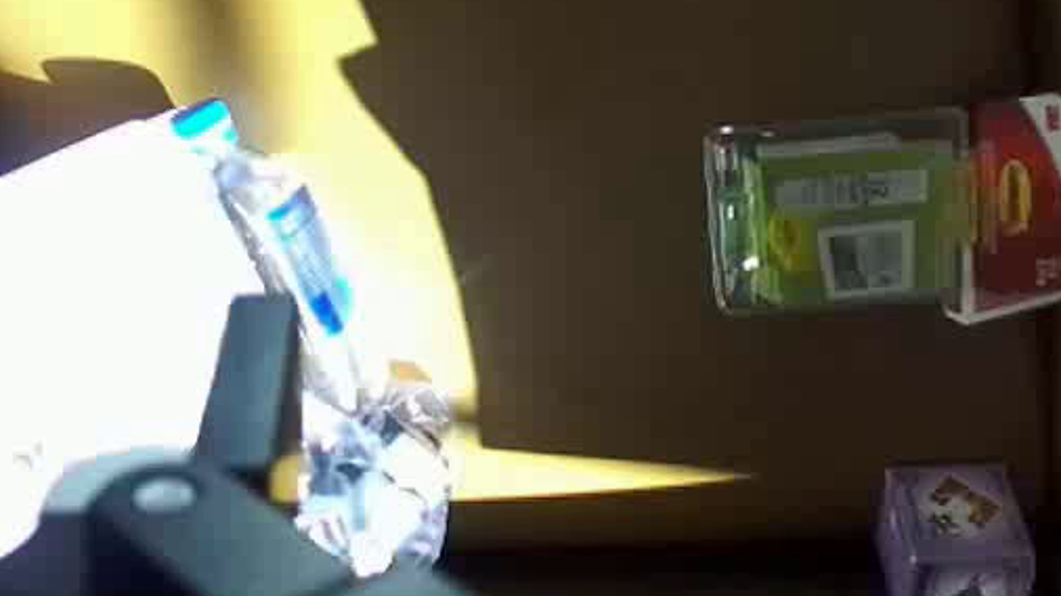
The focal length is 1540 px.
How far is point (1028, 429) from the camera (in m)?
0.824
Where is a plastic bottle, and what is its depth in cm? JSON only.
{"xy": [296, 246], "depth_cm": 80.6}
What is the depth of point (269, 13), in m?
0.816
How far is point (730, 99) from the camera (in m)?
0.770
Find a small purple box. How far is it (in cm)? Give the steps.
Location: (957, 546)
Edges: (877, 548), (1032, 543)
Size in pixels = sqrt((1032 - 877)**2 + (548 - 543)**2) = 155 px
Actual size ~ 7.8 cm
Distance = focal length * actual size / size in pixels = 1540 * 7.8 / 155 = 77.5 cm
